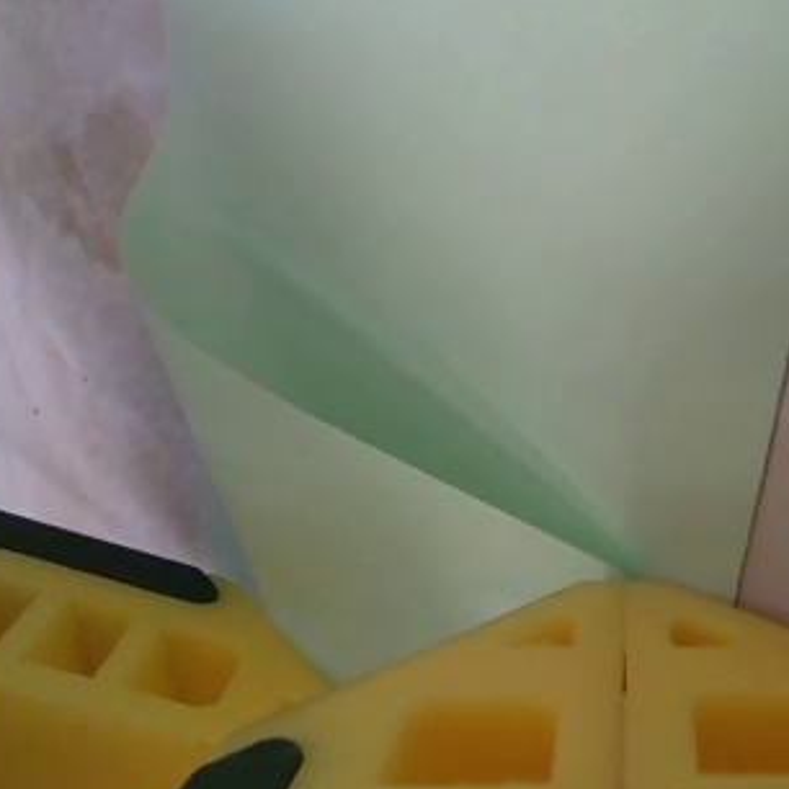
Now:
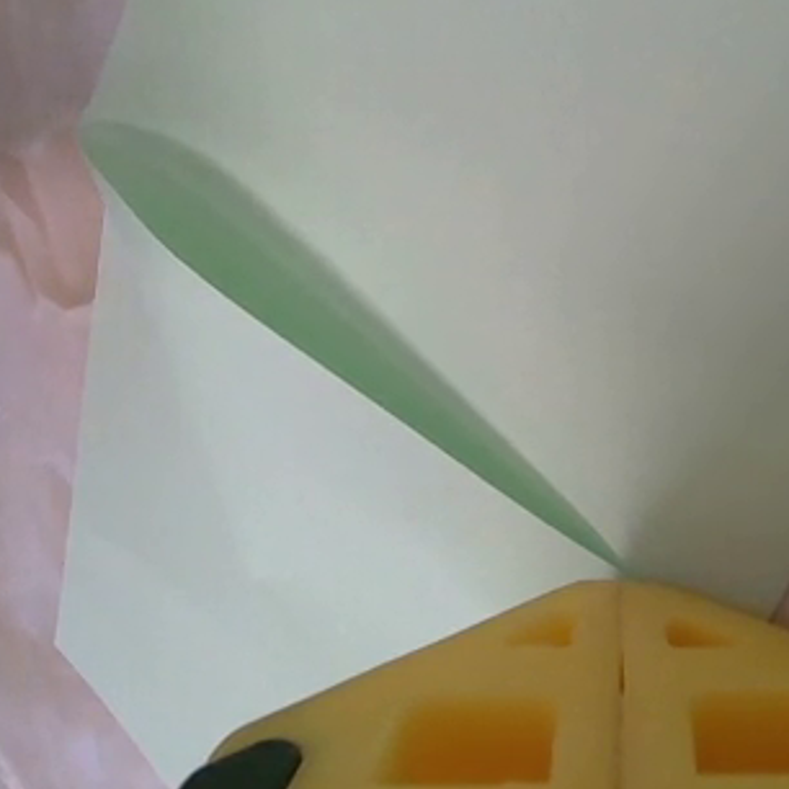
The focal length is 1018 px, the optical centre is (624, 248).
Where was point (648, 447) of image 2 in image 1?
[508, 264]
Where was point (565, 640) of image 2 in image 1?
on the gripper
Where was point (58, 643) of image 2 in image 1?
hidden
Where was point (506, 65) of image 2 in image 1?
out of view
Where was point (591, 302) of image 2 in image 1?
[447, 141]
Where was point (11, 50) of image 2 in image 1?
[51, 53]
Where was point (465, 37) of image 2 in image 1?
out of view
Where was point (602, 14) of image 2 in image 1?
out of view
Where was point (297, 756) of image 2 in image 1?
on the gripper
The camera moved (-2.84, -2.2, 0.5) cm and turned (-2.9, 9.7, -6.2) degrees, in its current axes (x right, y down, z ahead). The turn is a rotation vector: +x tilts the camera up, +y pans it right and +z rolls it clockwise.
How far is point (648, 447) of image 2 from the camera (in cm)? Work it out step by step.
Match in image 1: (508, 264)
Lens distortion: small
With the camera's turn undone = (508, 264) rotated by (2.9, -9.7, 6.2) degrees = (330, 189)
Parallax in x = 330 - 648 = -318 px
Pixels from centre = 330 - 624 = -294 px
Depth = (focal length * move right - pixels from centre * move ahead) / parallax = (1018 * (-2.84) - (-294) * 0.5) / (-318) = (-2891.12 - (-147)) / (-318) = -2744.12 / (-318) = 8.6 cm
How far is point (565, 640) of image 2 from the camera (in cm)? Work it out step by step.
Match in image 1: it moves with the camera, so can't triangulate
Estimated depth ≈ 8.0 cm
